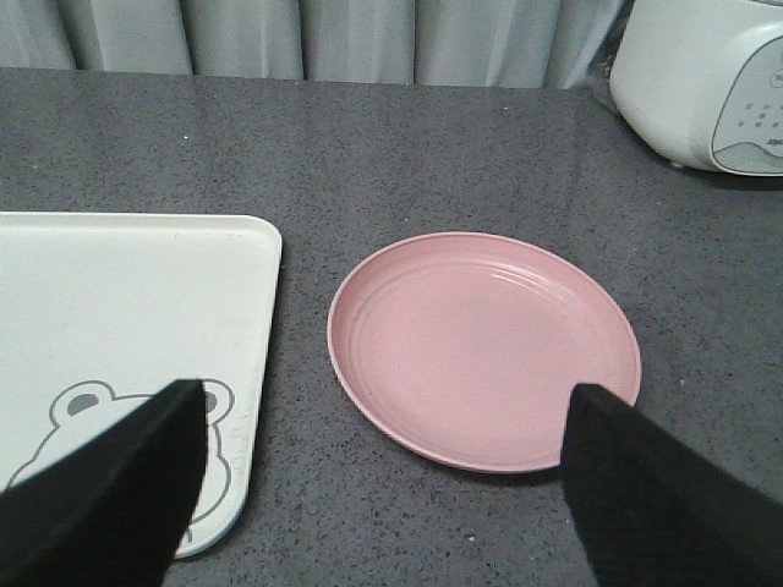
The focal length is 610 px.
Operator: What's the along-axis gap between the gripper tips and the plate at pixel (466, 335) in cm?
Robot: 27.1
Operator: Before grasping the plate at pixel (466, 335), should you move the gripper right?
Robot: Yes.
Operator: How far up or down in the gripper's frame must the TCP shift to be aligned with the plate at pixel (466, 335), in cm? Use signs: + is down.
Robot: 11.7
